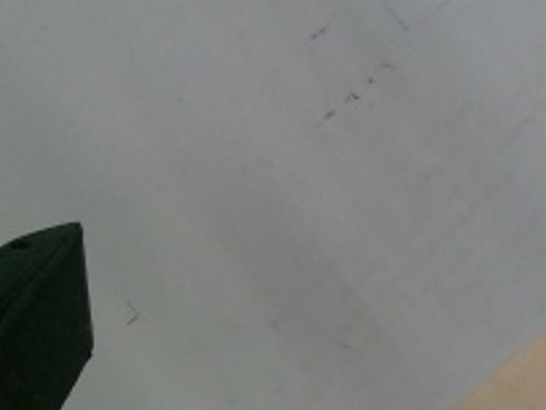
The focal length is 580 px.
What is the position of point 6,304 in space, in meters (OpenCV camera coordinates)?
(-0.033, 0.012, 0.071)

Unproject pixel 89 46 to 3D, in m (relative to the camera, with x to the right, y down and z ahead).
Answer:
(-0.070, -0.060, 0.224)

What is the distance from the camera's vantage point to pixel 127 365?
0.22m

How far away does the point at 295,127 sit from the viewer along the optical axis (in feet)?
0.73

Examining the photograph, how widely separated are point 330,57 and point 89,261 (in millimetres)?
120

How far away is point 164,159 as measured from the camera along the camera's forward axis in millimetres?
222

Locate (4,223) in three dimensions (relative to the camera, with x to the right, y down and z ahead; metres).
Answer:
(-0.102, 0.007, 0.220)

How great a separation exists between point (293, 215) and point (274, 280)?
0.083 ft

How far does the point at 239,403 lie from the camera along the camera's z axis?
0.715 feet

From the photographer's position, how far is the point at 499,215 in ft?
0.73

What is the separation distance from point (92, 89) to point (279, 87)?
0.07 m

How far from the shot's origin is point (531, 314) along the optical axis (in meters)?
0.22

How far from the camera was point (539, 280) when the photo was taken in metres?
0.22

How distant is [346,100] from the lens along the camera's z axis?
8.84 inches

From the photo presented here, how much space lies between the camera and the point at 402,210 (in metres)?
0.22

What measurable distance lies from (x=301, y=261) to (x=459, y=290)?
0.06 meters

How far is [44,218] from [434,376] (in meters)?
0.16

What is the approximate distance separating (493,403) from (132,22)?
0.695 feet
